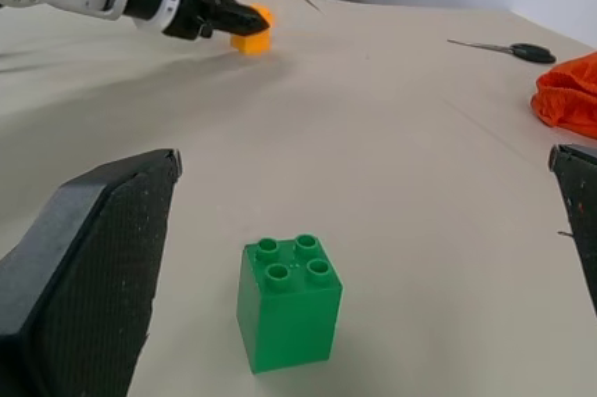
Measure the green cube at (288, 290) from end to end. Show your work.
Real span: about 4.9 cm
Opposite edges: (283, 238), (296, 365)
Apparent span = sqrt((296 - 283)^2 + (365 - 238)^2) = 128 px
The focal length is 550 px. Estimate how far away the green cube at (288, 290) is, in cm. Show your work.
Depth = focal length * real span / apparent span = 550 * 4.9 / 128 = 21.1 cm
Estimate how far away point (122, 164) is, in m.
0.09
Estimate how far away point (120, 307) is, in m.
0.07
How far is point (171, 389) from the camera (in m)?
0.20
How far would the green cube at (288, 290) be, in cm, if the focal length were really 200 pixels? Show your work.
Depth = focal length * real span / apparent span = 200 * 4.9 / 128 = 7.7 cm
